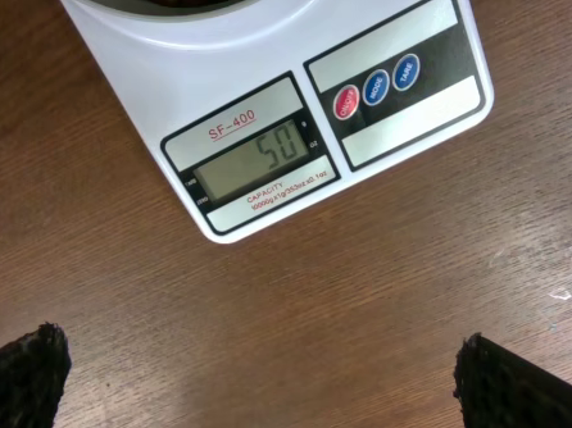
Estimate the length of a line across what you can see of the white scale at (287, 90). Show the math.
True size ~ 16.5 cm
Edge pixels: (126, 110), (489, 110)
Size in pixels = 489 - 126 = 363 px
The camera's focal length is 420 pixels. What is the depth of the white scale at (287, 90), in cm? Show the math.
Depth = focal length * true size / size in pixels = 420 * 16.5 / 363 = 19.1 cm
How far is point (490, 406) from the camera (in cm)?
8.6
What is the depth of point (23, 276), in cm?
23.5
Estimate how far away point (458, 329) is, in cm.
24.0
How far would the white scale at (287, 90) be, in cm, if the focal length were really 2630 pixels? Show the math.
Depth = focal length * true size / size in pixels = 2630 * 16.5 / 363 = 119.5 cm
